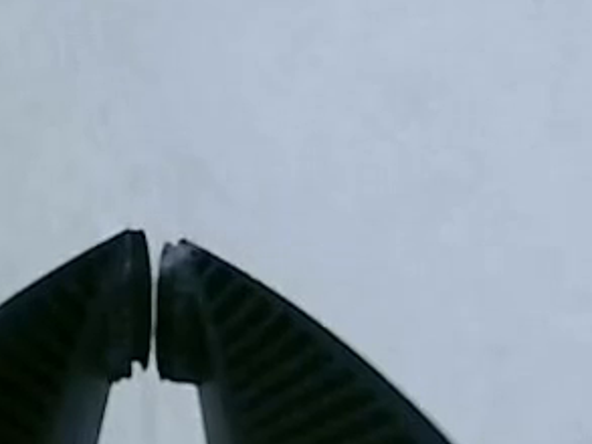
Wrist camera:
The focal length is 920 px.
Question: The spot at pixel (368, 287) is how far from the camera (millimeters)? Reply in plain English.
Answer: I'd estimate 267 millimetres.

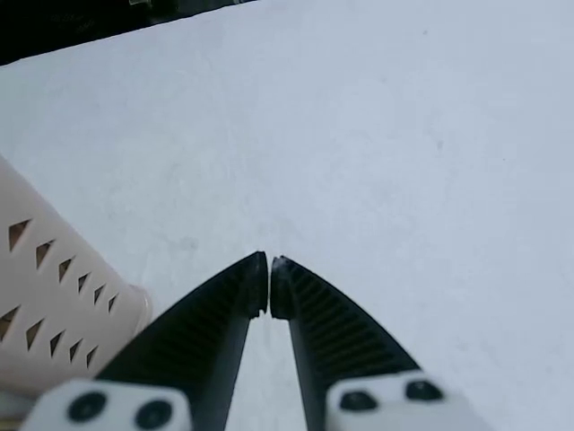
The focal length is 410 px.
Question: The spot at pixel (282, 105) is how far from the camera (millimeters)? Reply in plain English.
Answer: I'd estimate 335 millimetres.

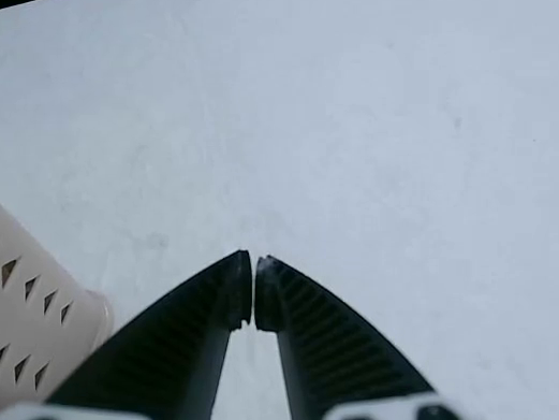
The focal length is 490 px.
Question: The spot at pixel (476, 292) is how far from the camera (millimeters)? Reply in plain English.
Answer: I'd estimate 256 millimetres.

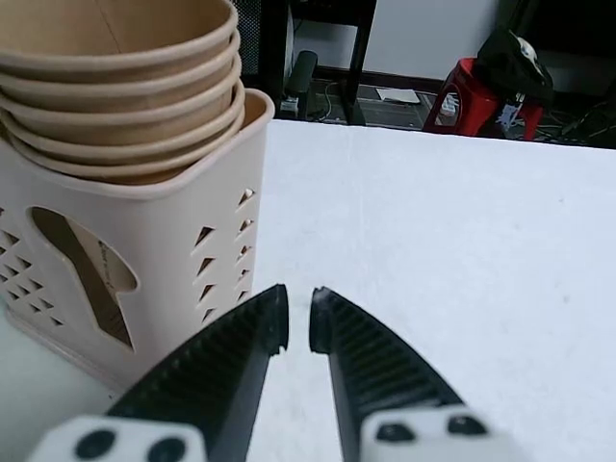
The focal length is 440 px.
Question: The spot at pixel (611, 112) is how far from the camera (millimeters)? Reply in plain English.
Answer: I'd estimate 1559 millimetres.

